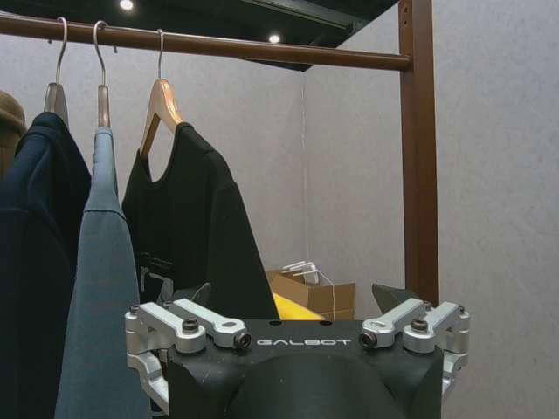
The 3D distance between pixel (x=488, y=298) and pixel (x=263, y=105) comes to 1663mm.
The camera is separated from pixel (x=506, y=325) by 1062mm.
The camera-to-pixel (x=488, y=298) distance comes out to 1091mm.
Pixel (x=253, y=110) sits 2206mm from the camera.
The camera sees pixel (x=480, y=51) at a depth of 1108mm.
